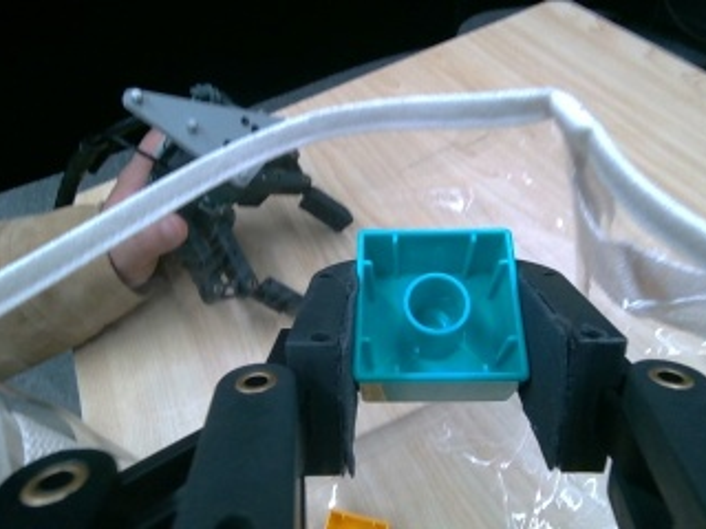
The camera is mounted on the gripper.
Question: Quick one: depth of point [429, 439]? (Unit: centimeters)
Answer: 27.7 centimeters

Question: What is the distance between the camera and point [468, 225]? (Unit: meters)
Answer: 0.367 meters

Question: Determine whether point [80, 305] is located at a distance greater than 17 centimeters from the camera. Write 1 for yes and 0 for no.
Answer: 1

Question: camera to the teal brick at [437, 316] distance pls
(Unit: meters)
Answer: 0.107 meters

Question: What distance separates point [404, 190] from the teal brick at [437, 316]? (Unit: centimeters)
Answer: 30.5 centimeters

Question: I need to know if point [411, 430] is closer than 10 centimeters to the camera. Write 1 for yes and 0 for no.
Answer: 0

